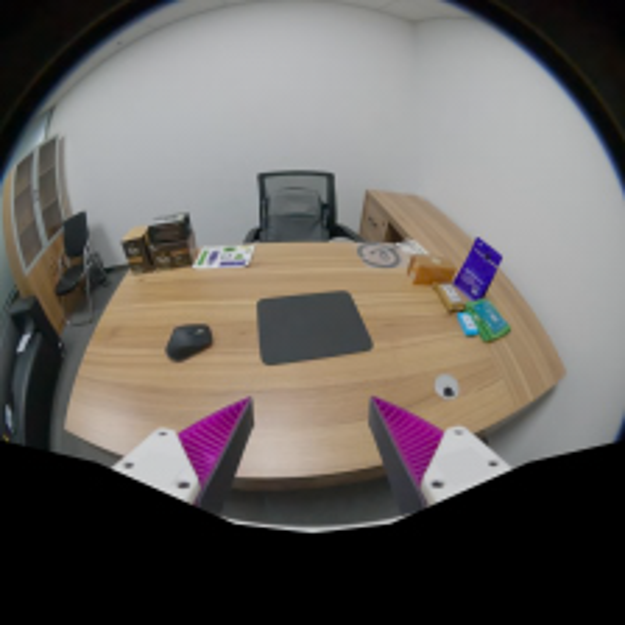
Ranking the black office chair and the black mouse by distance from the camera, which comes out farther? black office chair
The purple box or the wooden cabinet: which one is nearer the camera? purple box
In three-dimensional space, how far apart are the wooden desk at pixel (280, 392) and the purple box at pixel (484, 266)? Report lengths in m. 0.720
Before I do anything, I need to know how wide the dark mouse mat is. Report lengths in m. 0.246
